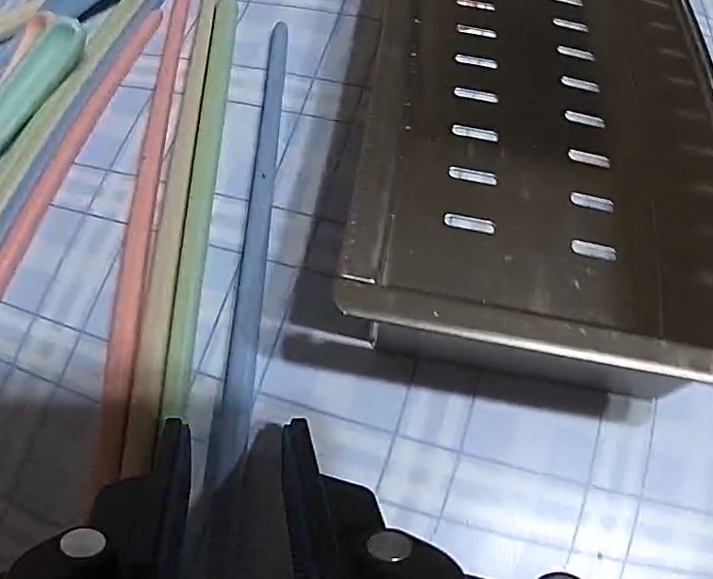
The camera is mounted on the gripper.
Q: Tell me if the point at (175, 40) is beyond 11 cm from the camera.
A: Yep
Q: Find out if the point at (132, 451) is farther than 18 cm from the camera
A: Nope
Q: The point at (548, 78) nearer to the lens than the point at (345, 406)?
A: Nope
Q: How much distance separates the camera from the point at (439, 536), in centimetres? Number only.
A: 12.7
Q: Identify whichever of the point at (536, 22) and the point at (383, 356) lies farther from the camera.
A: point at (536, 22)
